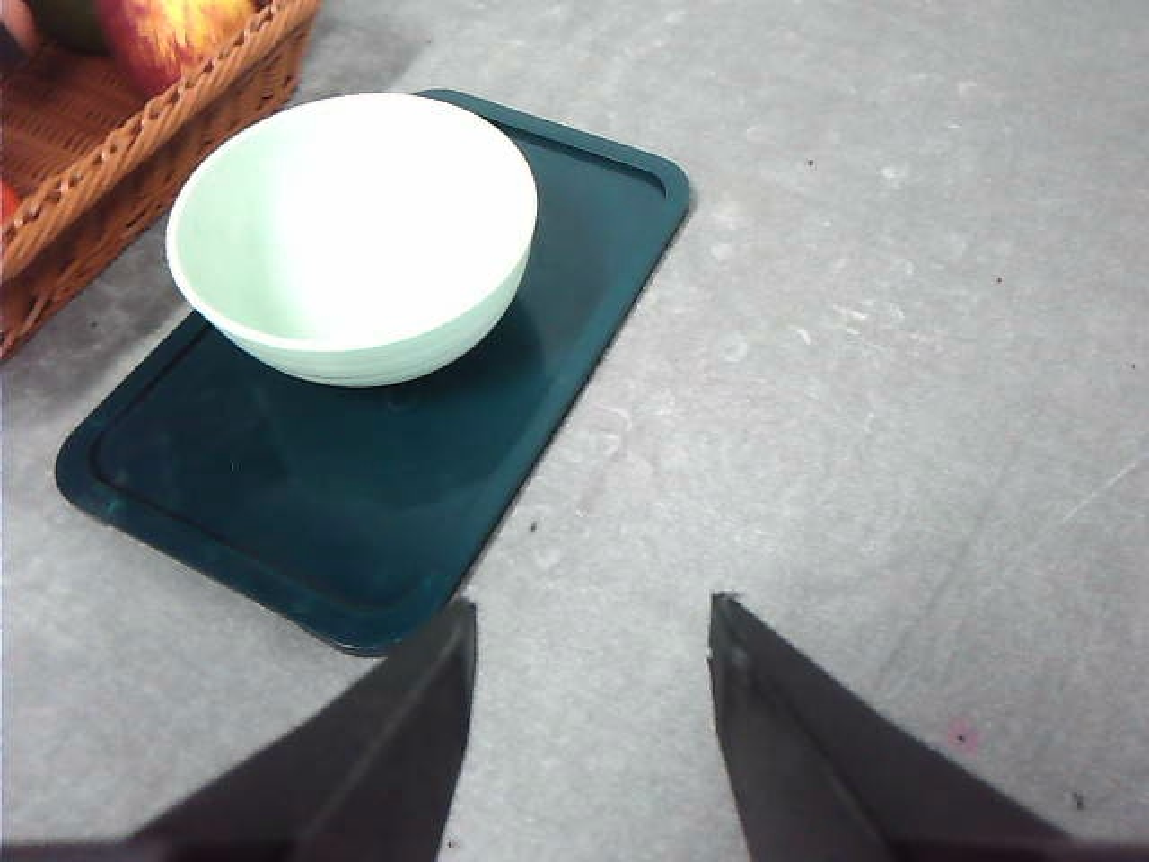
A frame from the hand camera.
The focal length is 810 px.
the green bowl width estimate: 12.9 centimetres
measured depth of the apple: 36.0 centimetres
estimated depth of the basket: 33.5 centimetres
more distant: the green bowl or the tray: the green bowl
